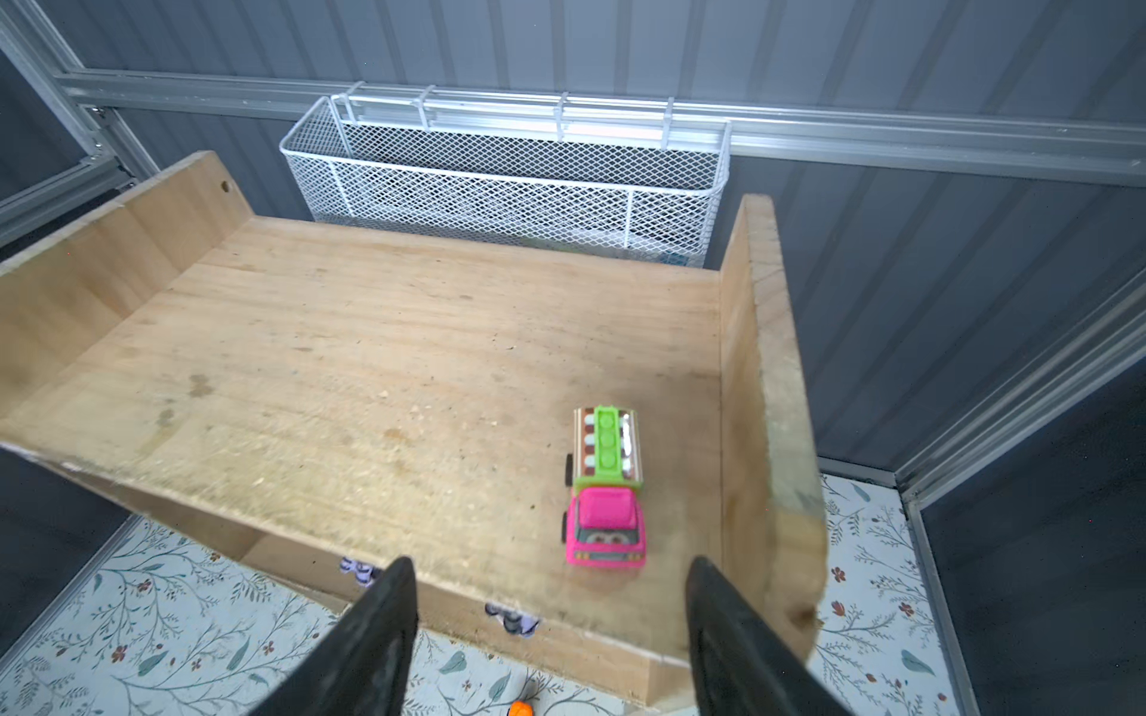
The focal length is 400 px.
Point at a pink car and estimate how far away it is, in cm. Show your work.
Pixel: (602, 535)
Endpoints: (563, 527), (644, 527)
Size in pixels = 644 − 563 = 81 px
Actual size ≈ 3.0 cm
Depth = focal length × actual size ÷ size in pixels = 400 × 3.0 ÷ 81 = 14.8 cm
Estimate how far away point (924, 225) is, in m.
0.37
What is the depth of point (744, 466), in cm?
14.5
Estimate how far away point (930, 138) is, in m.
0.31
